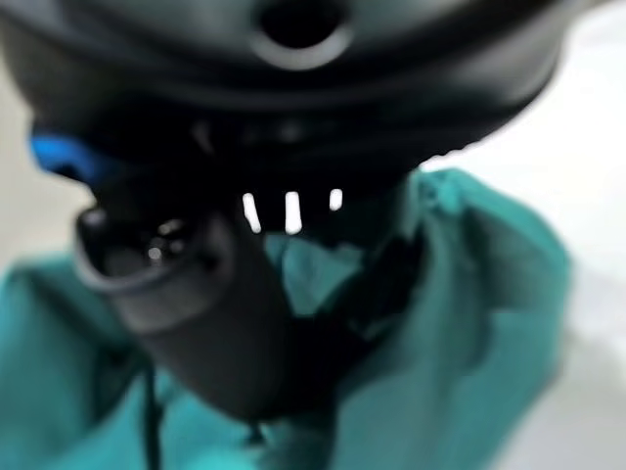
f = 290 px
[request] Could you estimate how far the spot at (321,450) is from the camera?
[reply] The depth is 3.7 in.
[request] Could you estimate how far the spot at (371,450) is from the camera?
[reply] The depth is 3.7 in.
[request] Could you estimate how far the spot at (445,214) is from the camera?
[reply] The depth is 6.1 in.
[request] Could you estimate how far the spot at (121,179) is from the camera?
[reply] The depth is 2.3 in.
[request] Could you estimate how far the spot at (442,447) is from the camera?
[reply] The depth is 3.8 in.
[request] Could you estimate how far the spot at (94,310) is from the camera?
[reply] The depth is 5.9 in.
